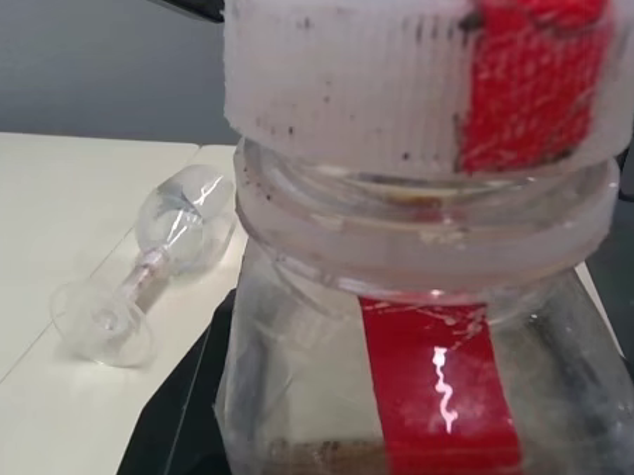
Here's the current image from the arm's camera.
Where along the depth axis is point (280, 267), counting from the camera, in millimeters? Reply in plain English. Looking through the camera, point (280, 267) is about 65 millimeters away.
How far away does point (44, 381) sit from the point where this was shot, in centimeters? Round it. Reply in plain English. The estimated depth of point (44, 381) from the camera is 34 centimeters.
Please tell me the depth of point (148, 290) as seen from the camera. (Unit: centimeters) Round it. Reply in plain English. The depth of point (148, 290) is 41 centimeters.
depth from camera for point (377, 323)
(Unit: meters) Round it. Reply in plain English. In this image, the depth of point (377, 323) is roughly 0.06 meters.
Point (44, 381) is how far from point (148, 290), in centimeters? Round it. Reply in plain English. The actual distance between point (148, 290) and point (44, 381) is close to 9 centimeters.
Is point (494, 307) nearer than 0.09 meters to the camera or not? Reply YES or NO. YES.
